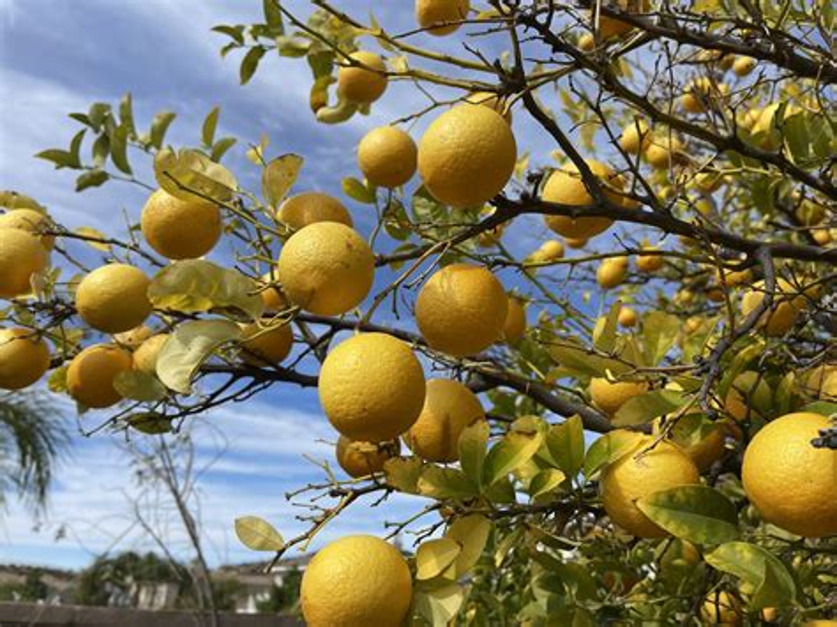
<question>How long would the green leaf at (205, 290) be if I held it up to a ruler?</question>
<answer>Roughly 3.0 inches at its longest.</answer>
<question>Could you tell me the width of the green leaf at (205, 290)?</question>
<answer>1.3 inches</answer>
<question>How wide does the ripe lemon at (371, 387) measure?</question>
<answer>Something like 2.7 inches.</answer>
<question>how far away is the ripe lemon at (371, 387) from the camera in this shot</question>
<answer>Estimated at 28.7 inches.</answer>
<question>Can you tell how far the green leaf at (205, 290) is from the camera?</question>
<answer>Roughly 30.2 inches.</answer>
